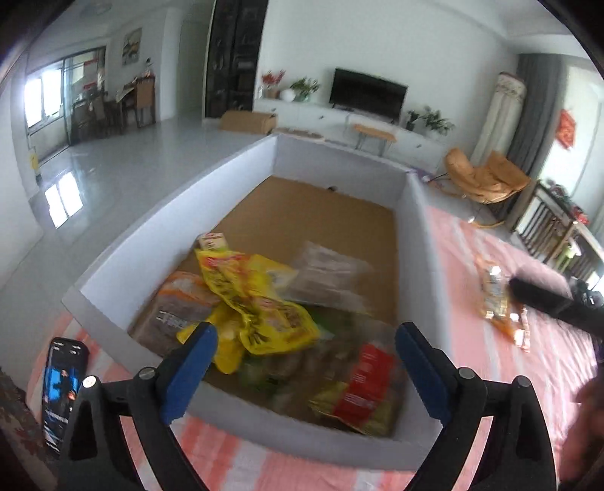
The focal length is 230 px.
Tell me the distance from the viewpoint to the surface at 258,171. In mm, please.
Approx. 426 mm.
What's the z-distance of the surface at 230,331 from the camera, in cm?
Approx. 18.4 cm.
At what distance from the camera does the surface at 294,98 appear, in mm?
Approx. 2368 mm.
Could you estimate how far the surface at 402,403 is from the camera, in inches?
Approx. 6.1 in.
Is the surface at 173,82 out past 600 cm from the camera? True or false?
False.
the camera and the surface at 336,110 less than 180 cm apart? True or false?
False.
